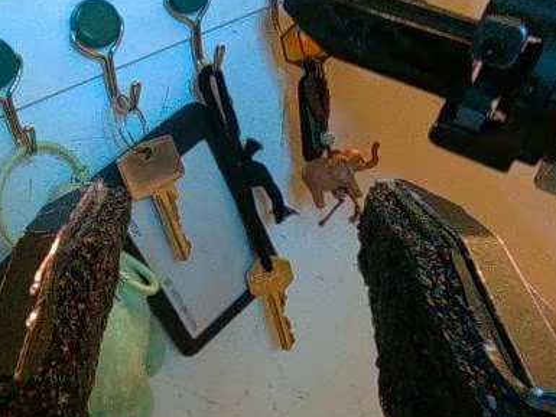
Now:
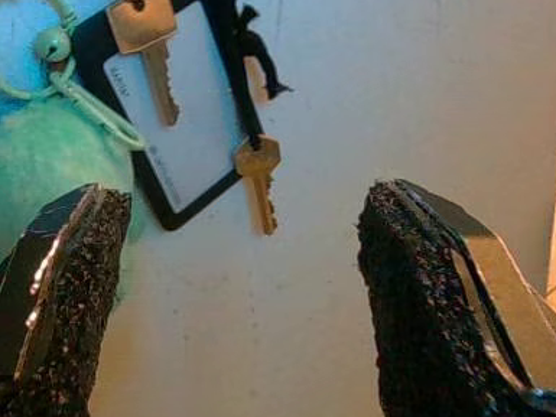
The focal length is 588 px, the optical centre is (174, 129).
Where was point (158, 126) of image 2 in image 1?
[171, 261]
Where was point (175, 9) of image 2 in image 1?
[181, 151]
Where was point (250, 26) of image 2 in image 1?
[254, 157]
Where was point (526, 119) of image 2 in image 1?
[539, 206]
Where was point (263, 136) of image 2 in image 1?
[274, 257]
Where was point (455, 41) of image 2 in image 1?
hidden
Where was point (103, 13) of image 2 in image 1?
[114, 164]
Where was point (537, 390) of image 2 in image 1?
on the gripper
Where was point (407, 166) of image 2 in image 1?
hidden
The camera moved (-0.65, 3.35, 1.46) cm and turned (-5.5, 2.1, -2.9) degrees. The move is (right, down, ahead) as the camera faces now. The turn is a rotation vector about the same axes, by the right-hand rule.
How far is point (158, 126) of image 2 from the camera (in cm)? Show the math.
Same point in image 1: (171, 261)
Lens distortion: small
With the camera's turn undone = (171, 261) rotated by (5.5, -2.1, 2.9) degrees = (144, 202)
Shift in y = 202 - 126 = 76 px
Pixels from centre = 202 - 129 = 73 px
Depth = (focal length × move down - pixels from centre × move ahead) / shift = (588 × 3.35 - 73 × 1.46) / 76 = (1969.8 - 106.58) / 76 = 1863.22 / 76 = 24.5 cm
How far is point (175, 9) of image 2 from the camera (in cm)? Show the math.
Same point in image 1: (181, 151)
Lens distortion: small
With the camera's turn undone = (181, 151) rotated by (5.5, -2.1, 2.9) degrees = (160, 94)
Shift in y = 94 - 9 = 85 px
Pixels from centre = 94 - 129 = -35 px
Depth = (focal length × move down - pixels from centre × move ahead) / shift = (588 × 3.35 - (-35) × 1.46) / 85 = (1969.8 - (-51.1)) / 85 = 2020.9 / 85 = 23.8 cm
